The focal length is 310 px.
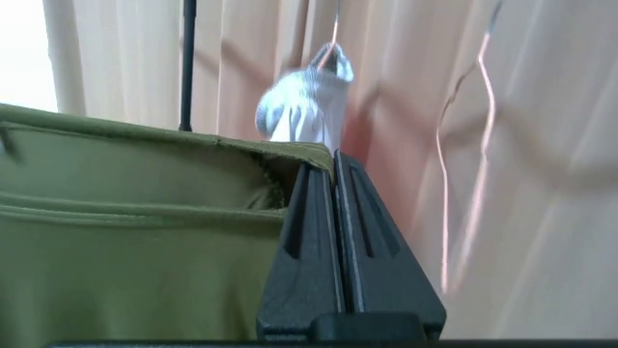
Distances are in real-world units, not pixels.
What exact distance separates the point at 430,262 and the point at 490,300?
99mm

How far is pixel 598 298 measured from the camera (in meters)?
0.400

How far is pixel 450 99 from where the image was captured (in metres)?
0.434

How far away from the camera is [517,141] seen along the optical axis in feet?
1.352

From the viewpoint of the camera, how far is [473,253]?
1.559ft

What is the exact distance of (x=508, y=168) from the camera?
42.5 cm

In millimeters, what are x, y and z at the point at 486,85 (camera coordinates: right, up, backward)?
(243, 125, -422)

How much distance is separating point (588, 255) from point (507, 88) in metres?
0.237

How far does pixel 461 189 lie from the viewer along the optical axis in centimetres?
46.7

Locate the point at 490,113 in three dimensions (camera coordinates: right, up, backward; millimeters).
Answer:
(252, 88, -427)

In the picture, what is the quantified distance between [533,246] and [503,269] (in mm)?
55

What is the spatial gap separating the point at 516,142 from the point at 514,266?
179 millimetres

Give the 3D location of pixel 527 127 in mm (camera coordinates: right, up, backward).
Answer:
(285, 65, -401)

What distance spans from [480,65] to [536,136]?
0.117m

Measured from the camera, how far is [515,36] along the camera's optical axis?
38.8 cm

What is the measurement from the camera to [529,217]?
0.421 meters

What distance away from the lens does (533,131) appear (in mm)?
397

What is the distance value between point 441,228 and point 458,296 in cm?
11.5
